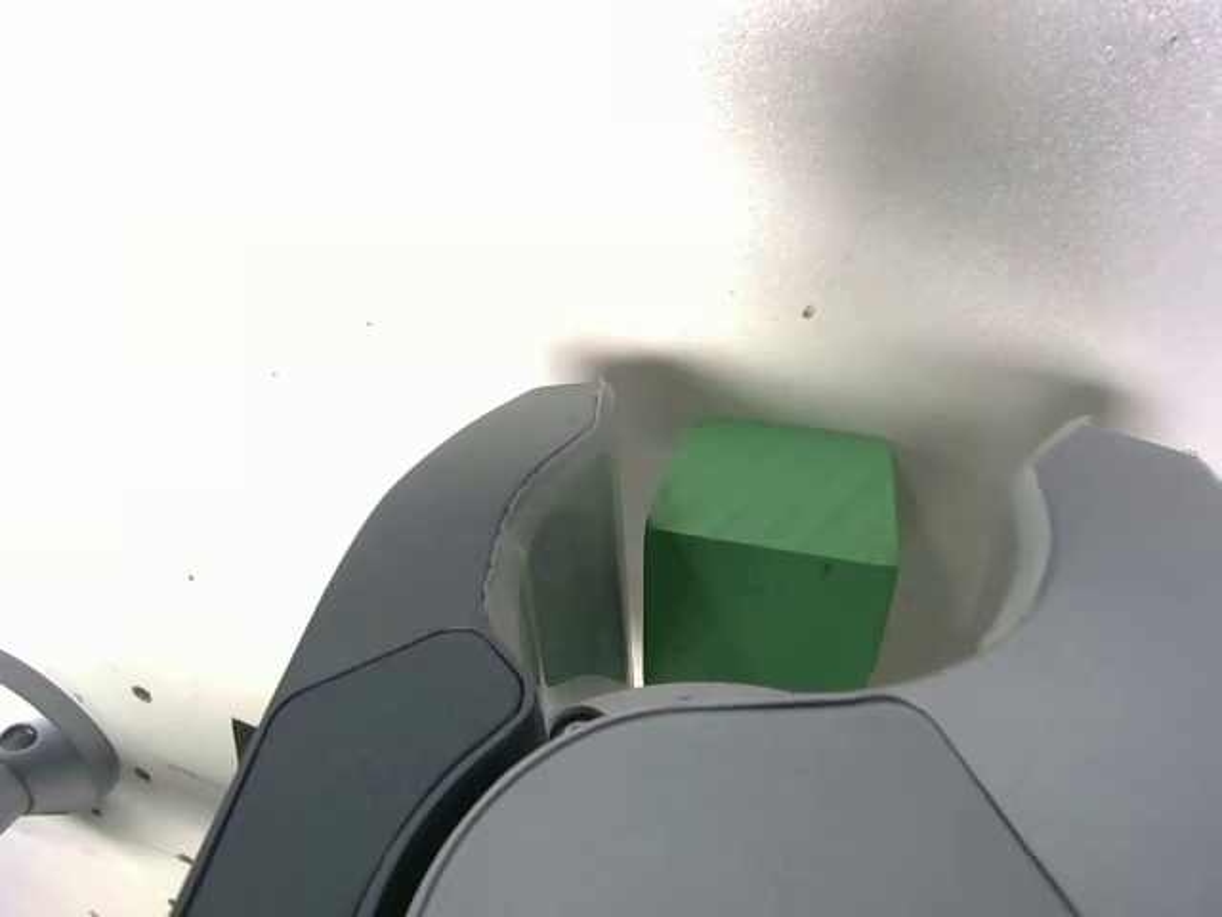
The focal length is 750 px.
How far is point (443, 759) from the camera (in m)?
0.064
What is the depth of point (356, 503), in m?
0.196
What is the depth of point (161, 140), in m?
0.155
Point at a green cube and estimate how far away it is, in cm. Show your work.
Position in the image: (776, 553)
Endpoints: (646, 549), (896, 561)
Apparent span = √((896 − 646)² + (561 − 549)²) = 250 px
Physical span ≈ 3.9 cm
Distance = focal length × physical span / apparent span = 750 × 3.9 / 250 = 11.7 cm
